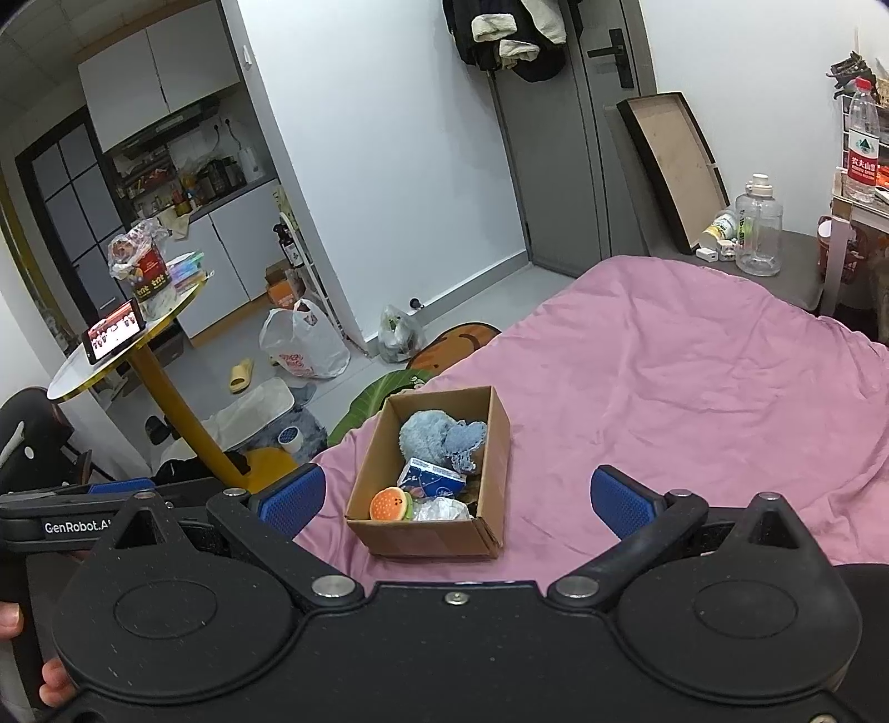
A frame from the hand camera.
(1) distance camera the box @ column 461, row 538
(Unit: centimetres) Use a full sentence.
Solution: In camera coordinates, the box @ column 461, row 538 has a depth of 39.5 cm.
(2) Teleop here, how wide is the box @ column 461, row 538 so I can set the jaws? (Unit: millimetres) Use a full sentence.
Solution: Side to side, the width of the box @ column 461, row 538 is about 173 mm.
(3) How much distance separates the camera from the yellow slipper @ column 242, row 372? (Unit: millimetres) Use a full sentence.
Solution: The yellow slipper @ column 242, row 372 is at a depth of 1743 mm.
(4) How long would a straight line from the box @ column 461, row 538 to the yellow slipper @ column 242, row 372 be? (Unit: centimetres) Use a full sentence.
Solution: Between the box @ column 461, row 538 and the yellow slipper @ column 242, row 372, the distance is 168.5 cm.
